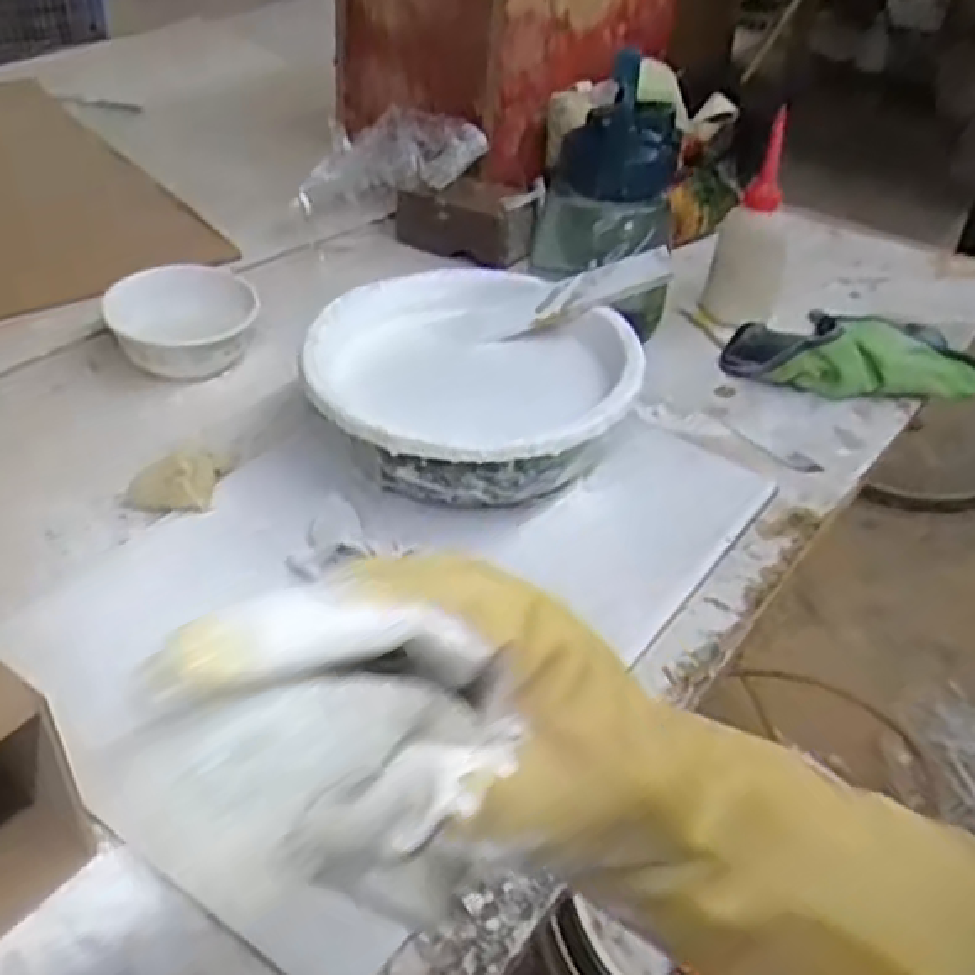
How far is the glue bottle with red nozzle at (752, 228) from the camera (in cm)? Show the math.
Edges: (785, 106), (723, 328)
Real size ≈ 19.4 cm
Size in the image = sqrt((785 - 723)^2 + (328 - 106)^2) = 230 px
Focal length ≈ 1030 px
Distance from the camera = focal length * real size / size in the image = 1030 * 19.4 / 230 = 86.9 cm
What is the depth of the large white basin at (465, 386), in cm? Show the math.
Edges: (299, 372), (645, 372)
Real size ≈ 23.5 cm
Size in the image = 645 - 299 = 346 px
Distance from the camera = focal length * real size / size in the image = 1030 * 23.5 / 346 = 70.0 cm
